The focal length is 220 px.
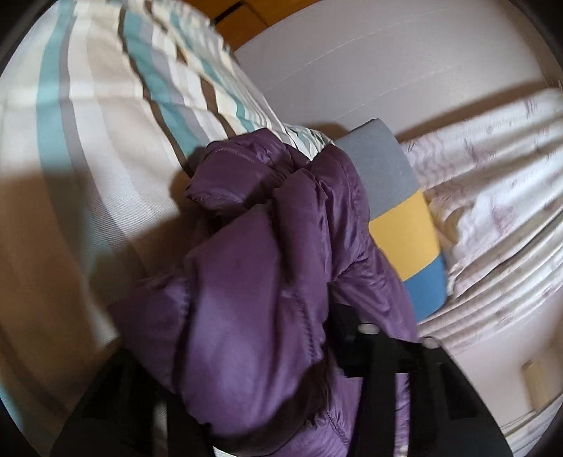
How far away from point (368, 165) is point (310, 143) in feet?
1.277

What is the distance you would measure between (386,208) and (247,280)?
0.961m

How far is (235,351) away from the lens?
0.070 metres

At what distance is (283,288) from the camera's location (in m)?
0.094

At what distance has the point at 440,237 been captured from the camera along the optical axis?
99.3 cm

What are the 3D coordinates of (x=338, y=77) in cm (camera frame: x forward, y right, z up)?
(101.6, 33.6, 94.4)

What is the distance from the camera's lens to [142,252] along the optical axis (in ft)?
0.300

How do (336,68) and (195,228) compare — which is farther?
(336,68)

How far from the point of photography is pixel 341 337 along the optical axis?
7.9cm

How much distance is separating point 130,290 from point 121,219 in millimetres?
35

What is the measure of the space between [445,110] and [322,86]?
773mm

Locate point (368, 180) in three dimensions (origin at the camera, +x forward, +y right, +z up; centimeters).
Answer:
(88.3, 38.0, 24.3)

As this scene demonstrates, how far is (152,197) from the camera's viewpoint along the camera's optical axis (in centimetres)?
10.7

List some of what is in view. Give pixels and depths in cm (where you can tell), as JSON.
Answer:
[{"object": "sheet", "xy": [88, 140]}, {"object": "jacket", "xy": [264, 246], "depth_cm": 10.0}]

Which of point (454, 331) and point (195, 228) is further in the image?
point (454, 331)

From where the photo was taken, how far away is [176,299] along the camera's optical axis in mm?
69

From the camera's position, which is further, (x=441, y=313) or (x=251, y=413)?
(x=441, y=313)

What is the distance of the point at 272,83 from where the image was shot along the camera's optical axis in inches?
45.08
